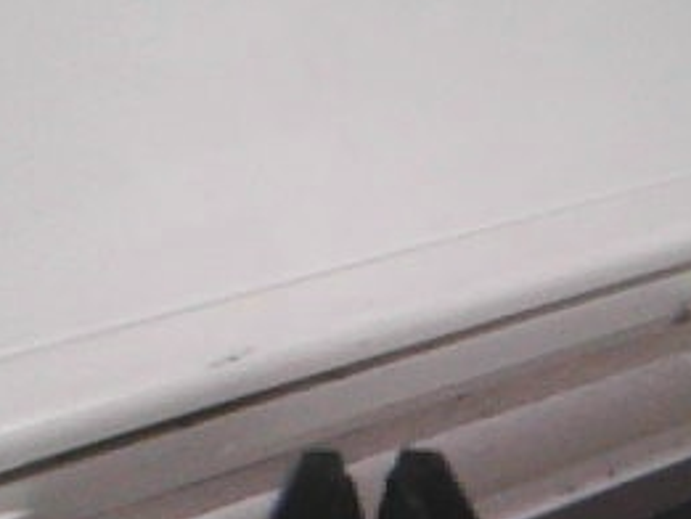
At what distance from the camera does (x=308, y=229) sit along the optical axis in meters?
0.190

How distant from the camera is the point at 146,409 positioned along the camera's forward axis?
0.544 ft

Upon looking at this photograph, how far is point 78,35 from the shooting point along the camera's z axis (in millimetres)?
226

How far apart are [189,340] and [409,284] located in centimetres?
3.3

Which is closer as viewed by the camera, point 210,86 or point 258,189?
point 258,189

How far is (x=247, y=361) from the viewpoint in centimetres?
17.1

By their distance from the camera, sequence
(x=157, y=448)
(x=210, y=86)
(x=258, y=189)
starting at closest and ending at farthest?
(x=157, y=448), (x=258, y=189), (x=210, y=86)

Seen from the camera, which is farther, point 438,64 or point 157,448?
point 438,64

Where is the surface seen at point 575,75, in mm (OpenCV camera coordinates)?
(41, -33, 230)

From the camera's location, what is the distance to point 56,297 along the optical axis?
174 millimetres

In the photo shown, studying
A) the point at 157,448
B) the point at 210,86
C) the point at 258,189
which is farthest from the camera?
the point at 210,86

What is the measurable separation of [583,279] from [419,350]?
0.092 ft

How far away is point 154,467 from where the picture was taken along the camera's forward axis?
6.74 inches

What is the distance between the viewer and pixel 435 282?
0.604ft

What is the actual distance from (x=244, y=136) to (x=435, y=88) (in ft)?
0.119

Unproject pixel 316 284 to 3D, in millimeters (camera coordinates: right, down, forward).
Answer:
(-4, 3, 181)

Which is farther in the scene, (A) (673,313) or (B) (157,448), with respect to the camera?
(A) (673,313)

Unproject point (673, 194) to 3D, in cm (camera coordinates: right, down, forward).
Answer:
(5.2, -1.0, 20.5)

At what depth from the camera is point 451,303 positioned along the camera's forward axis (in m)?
0.183

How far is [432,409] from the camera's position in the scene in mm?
188

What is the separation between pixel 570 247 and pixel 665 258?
1.7cm

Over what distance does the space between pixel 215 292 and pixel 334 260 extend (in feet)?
0.060

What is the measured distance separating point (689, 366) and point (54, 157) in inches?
3.98
